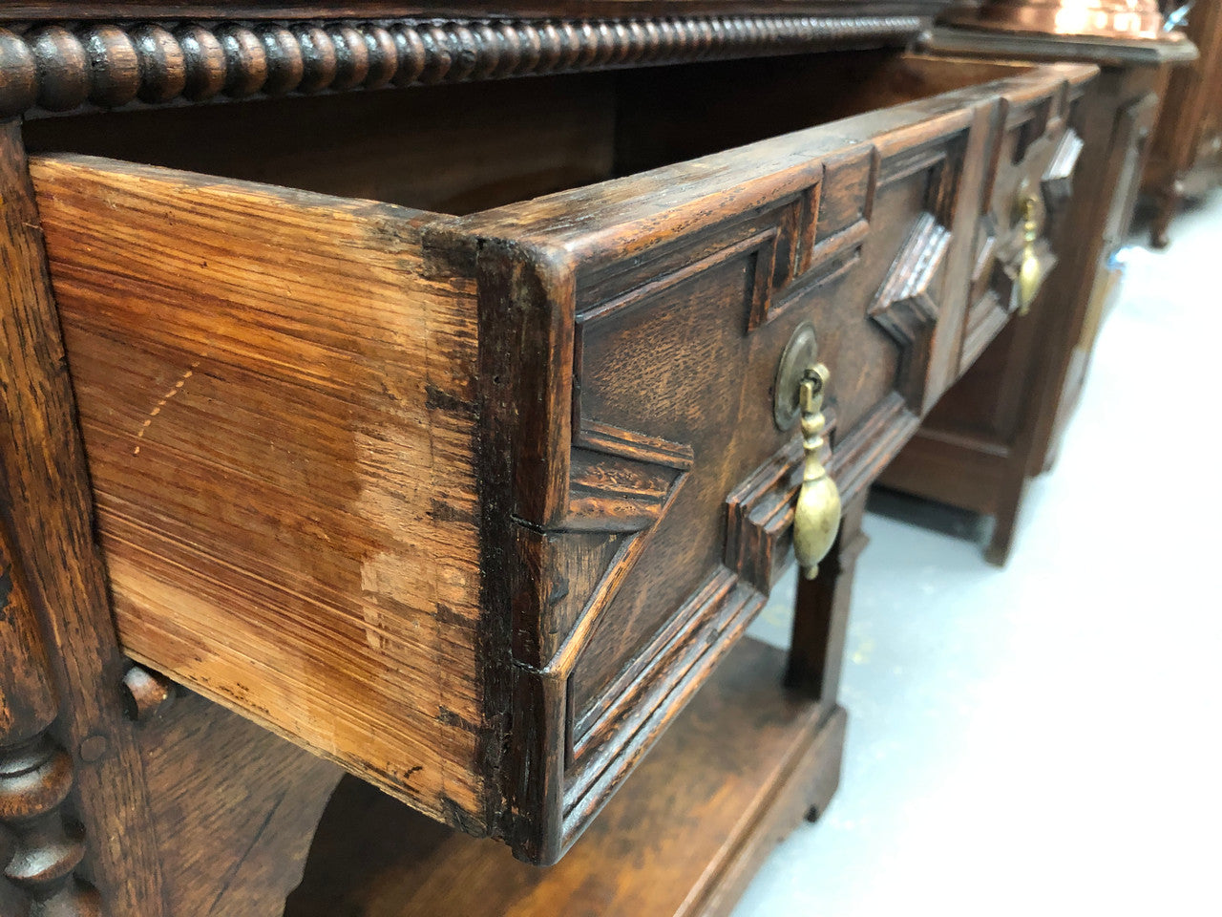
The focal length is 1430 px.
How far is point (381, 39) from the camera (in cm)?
39.7
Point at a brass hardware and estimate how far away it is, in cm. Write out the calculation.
Pixel: (815, 480)
Edges: (812, 366), (812, 579)
Apparent size = 579 − 366 = 213 px
Actual size ≈ 7.0 cm
Depth = focal length × actual size / apparent size = 1430 × 7.0 / 213 = 47.0 cm
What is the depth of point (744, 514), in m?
0.440
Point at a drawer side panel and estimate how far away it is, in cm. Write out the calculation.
Pixel: (280, 459)
Edges: (162, 171), (441, 817)
Apparent size = √((441 − 162)² + (817 − 171)²) = 704 px
Actual size ≈ 17.4 cm
Depth = focal length × actual size / apparent size = 1430 × 17.4 / 704 = 35.3 cm
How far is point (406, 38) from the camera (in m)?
0.406
